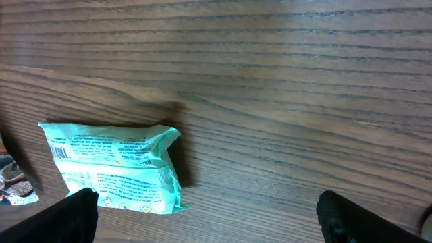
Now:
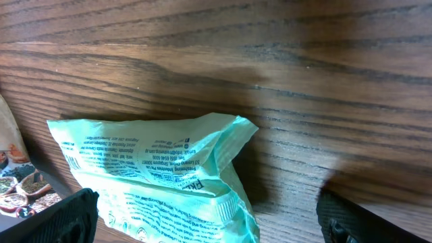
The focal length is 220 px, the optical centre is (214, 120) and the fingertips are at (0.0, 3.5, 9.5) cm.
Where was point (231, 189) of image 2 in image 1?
[166, 164]
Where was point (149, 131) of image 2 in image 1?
[121, 132]
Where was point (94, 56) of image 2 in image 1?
[85, 84]
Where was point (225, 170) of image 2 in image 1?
[163, 153]
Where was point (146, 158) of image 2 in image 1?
[120, 147]
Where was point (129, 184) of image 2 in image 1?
[102, 167]
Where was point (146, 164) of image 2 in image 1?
[119, 150]
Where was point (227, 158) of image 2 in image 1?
[164, 147]
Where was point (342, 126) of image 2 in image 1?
[224, 135]
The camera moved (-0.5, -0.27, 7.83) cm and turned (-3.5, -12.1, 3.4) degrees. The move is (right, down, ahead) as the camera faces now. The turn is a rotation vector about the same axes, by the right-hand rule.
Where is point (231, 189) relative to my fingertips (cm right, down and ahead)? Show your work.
Same point in image 1: (166, 164)
Lens distortion: small
Corrected for the turn = (166, 164) rotated by (3.5, 12.1, -3.4) degrees = (216, 151)
Shift in y = 151 − 189 = -38 px
Pixels from centre = 151 − 120 = 31 px
Depth = (focal length × move down − pixels from centre × move ahead) / shift = (220 × (-0.27) − 31 × 7.83) / (-38) = (-59.4 − 242.73) / (-38) = -302.13 / (-38) = 8.0 cm
Right of the camera = (x − centre x) × depth / focal length = (231 − 214) × 8.0 / 220 = 0.6 cm
Down from the camera = (y − centre y) × depth / focal length = (189 − 120) × 8.0 / 220 = 2.5 cm
From the fingertips = (right, down, depth) − fingertips = (0.6, 2.5, 8.0) − (0.0, 3.5, 9.5) = (0.6, -1.0, -1.5) cm
Between the fingers? maybe
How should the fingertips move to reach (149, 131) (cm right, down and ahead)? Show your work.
Same point in image 1: (121, 132)
Lens distortion: small
Corrected for the turn = (121, 132) rotated by (3.5, 12.1, -3.4) degrees = (173, 122)
Shift in x = 173 − 149 = 24 px
Pixels from centre = 173 − 214 = -41 px
Depth = (focal length × move right − pixels from centre × move ahead) / shift = (220 × (-0.5) − (-41) × 7.83) / 24 = (-110 − (-321.03)) / 24 = 211.03 / 24 = 8.8 cm
Right of the camera = (x − centre x) × depth / focal length = (149 − 214) × 8.8 / 220 = -2.6 cm
Down from the camera = (y − centre y) × depth / focal length = (131 − 120) × 8.8 / 220 = 0.4 cm
From the fingertips = (right, down, depth) − fingertips = (-2.6, 0.4, 8.8) − (0.0, 3.5, 9.5) = (-2.6, -3.1, -0.7) cm
Between the fingers? no
